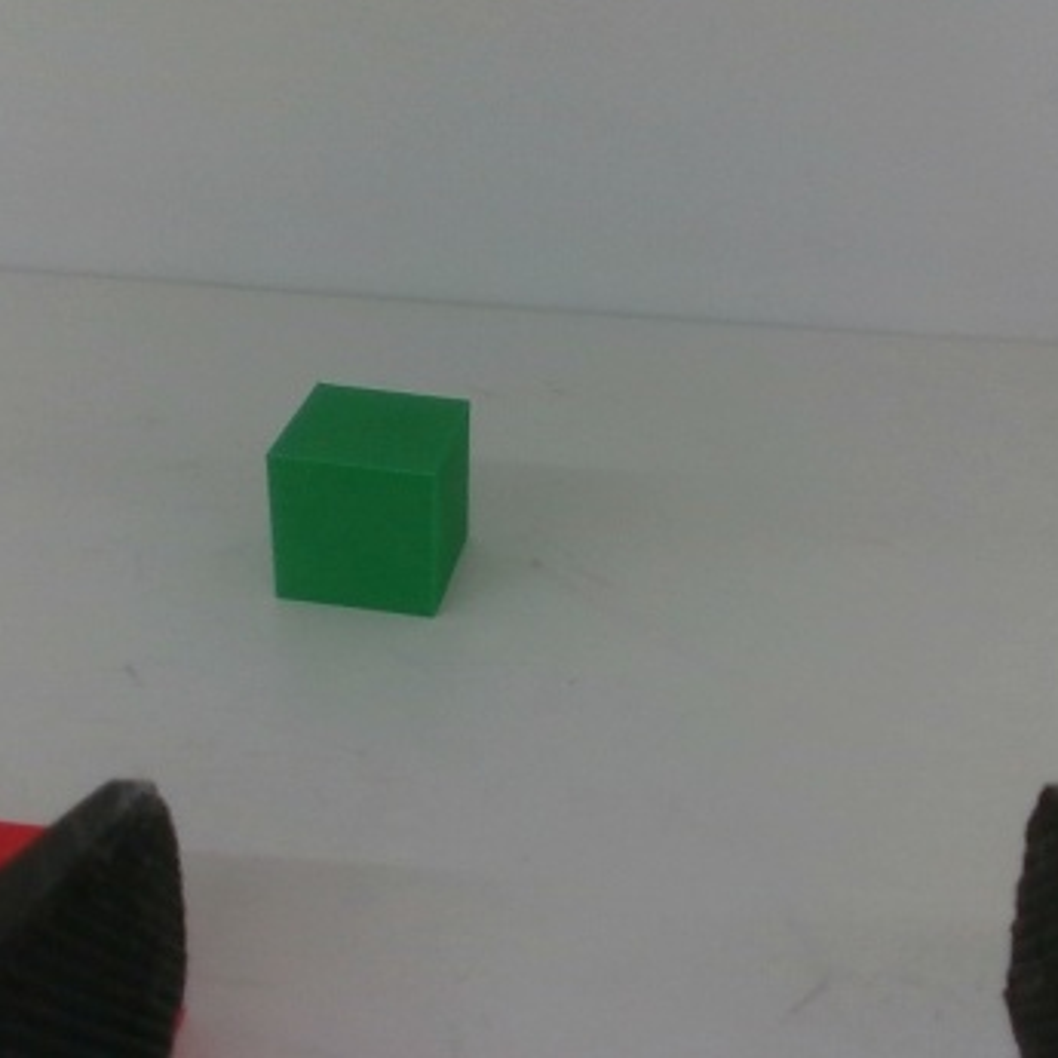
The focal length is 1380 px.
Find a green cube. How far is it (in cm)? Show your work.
Location: (369, 492)
Opposite edges: (354, 605), (379, 392)
Span in pixels = √((379 − 354)² + (605 − 392)²) = 214 px
Physical span ≈ 6.7 cm
Distance from the camera = focal length × physical span / span in pixels = 1380 × 6.7 / 214 = 43.2 cm
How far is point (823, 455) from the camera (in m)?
0.53
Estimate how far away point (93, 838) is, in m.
0.10
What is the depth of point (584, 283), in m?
0.64
